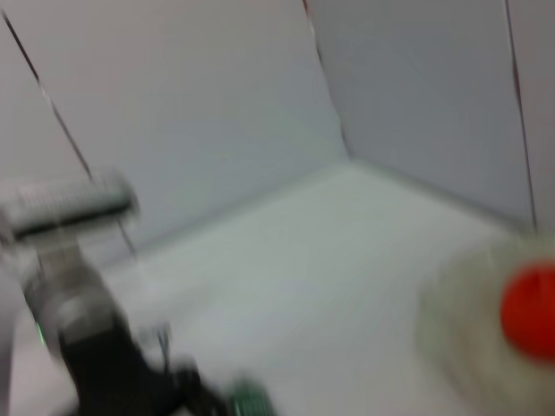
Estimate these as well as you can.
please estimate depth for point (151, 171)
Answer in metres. 0.840
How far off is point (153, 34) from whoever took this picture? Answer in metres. 0.775
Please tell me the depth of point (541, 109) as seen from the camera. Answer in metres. 0.515
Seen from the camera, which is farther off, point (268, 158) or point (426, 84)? point (268, 158)
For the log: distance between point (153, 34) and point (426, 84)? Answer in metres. 0.387
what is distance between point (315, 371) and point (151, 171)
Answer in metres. 0.451
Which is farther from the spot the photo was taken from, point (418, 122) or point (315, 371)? point (418, 122)
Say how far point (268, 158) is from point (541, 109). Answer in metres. 0.470
